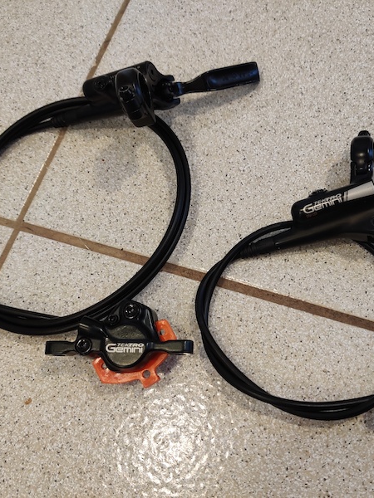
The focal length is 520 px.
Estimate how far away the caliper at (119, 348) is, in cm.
32.2
